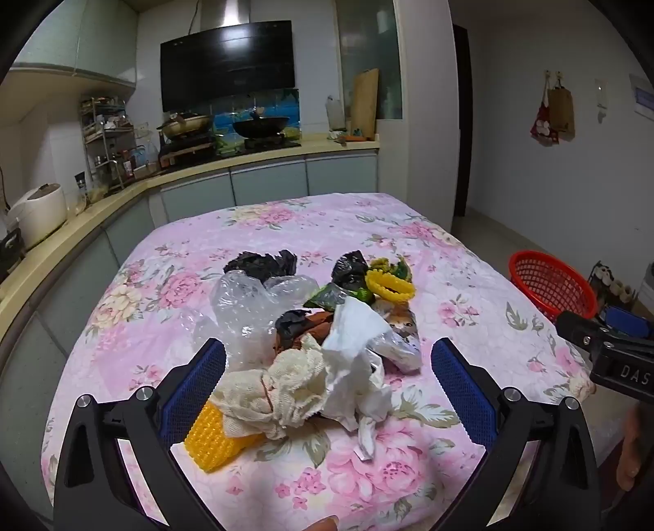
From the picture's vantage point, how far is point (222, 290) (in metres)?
0.201

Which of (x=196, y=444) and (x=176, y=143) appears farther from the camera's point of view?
(x=176, y=143)

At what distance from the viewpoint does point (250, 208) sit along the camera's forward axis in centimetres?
58.8

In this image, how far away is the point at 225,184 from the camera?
107.1 centimetres

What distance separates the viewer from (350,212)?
53.3 cm

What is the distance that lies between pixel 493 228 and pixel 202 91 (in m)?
2.649

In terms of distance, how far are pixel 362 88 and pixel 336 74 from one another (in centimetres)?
46.8

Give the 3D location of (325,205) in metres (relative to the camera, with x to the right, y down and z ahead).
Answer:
(-0.002, -0.155, 0.578)

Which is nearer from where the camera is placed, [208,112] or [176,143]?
[176,143]

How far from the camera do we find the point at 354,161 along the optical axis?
1.197 meters

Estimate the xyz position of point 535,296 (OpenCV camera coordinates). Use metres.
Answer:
(0.319, 0.038, 0.287)

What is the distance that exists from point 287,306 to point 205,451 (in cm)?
14.7

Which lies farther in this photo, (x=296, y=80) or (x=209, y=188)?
(x=296, y=80)

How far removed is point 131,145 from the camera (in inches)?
43.83

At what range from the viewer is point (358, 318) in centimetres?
13.3

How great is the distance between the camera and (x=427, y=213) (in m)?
1.158

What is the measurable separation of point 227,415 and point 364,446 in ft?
0.301
